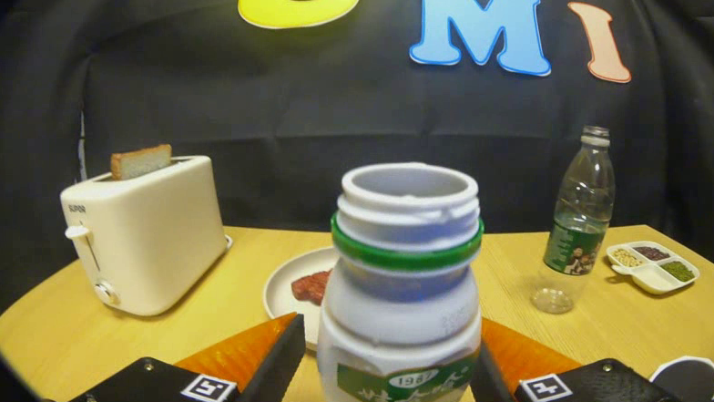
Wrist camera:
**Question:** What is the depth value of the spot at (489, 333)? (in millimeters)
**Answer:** 112

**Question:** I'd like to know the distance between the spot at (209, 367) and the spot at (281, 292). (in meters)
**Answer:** 0.203

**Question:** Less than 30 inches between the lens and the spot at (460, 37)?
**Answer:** Yes

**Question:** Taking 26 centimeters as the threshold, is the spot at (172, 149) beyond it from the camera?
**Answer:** Yes

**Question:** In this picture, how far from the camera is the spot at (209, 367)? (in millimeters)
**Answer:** 82

